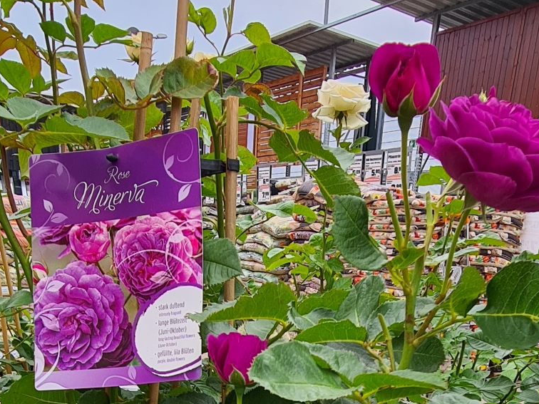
nearer to lens (the plant label sign located at column 117, row 263 / the purple rose flower located at column 500, row 152)	The purple rose flower.
measured depth of the black plastic clip located at column 218, row 166	46.6 cm.
closest to lens, the point at column 188, row 200 or the point at column 483, row 120	The point at column 483, row 120.
the wooden support stake located at column 230, row 182 depth from viewpoint	48.0 cm.
distance camera to the point at column 44, row 241	44.2 cm.
camera range to the point at column 40, row 237	44.2 cm.
